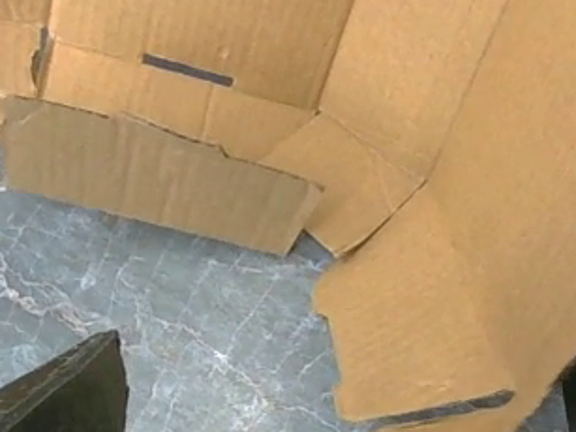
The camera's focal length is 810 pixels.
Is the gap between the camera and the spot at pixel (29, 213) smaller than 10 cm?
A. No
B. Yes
A
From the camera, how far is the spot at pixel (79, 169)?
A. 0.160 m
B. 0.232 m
B
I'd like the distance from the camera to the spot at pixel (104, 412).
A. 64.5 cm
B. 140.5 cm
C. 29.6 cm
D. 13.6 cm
D
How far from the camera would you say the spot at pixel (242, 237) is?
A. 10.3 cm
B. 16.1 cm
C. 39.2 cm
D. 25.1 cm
D
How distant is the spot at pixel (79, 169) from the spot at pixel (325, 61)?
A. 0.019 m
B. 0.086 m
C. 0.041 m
B
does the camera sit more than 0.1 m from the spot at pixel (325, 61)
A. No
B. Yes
B
